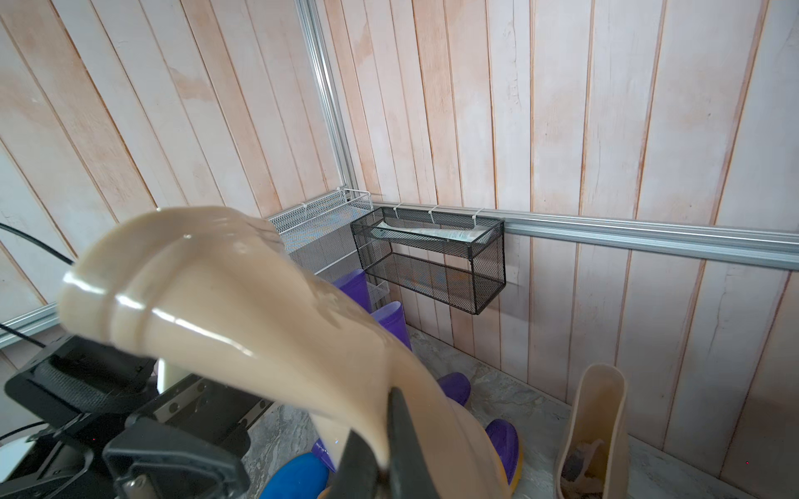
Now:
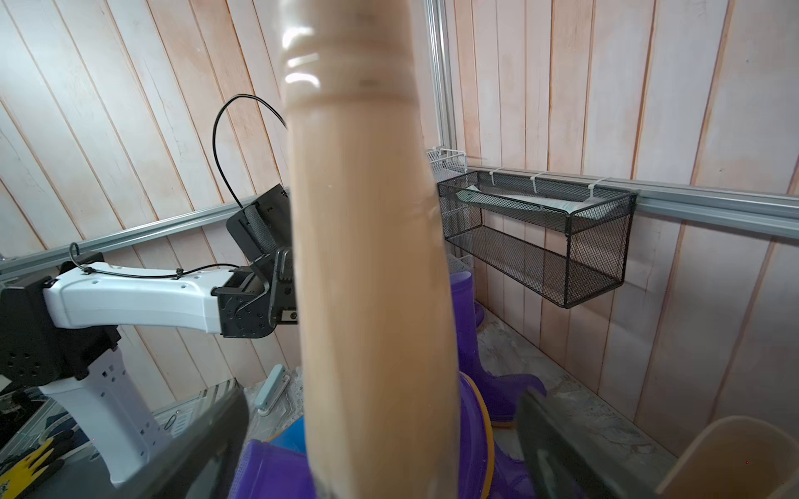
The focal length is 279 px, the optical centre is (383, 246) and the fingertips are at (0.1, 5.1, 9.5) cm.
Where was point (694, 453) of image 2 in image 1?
[580, 397]
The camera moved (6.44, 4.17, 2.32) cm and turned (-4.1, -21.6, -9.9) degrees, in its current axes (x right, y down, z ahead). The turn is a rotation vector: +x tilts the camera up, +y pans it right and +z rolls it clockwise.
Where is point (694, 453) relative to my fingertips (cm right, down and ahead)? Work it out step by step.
Same point in image 1: (580, 397)
Lens distortion: small, but non-square pixels can throw off triangulation
Depth by eye ≈ 20.5 cm
Right of the camera ≈ 22.9 cm
Down from the camera ≈ 14.2 cm
Offset = (right, down, depth) − fingertips = (22.9, 14.2, 20.5) − (0.1, 5.1, 9.5) = (22.8, 9.1, 11.0) cm
If I closed now, would that point be between the fingertips? no
